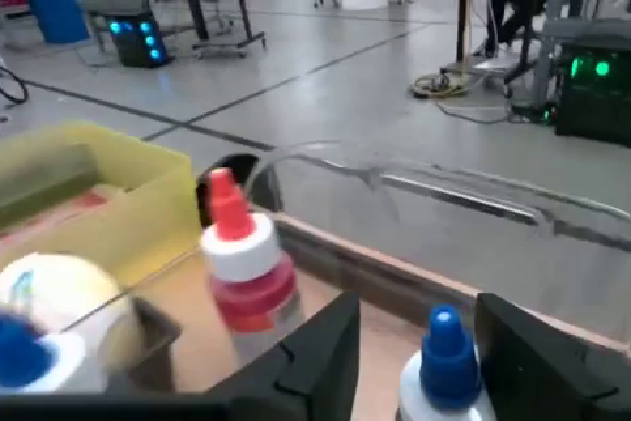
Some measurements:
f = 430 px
If the red-capped bottle @ (242, 268) were nudged slightly to the right from the camera's view, would the red-capped bottle @ (242, 268) and the small blue-capped bottle @ (448, 378) end up further apart or closer together? Answer: closer together
In a camera frame with z pointing forward, is the z-offset from the red-capped bottle @ (242, 268) to the small blue-capped bottle @ (448, 378) positive or negative? Answer: negative
Working left-to-right across the frame, which of the red-capped bottle @ (242, 268) and the small blue-capped bottle @ (448, 378) gets handled last, the red-capped bottle @ (242, 268) or the small blue-capped bottle @ (448, 378)? Answer: the small blue-capped bottle
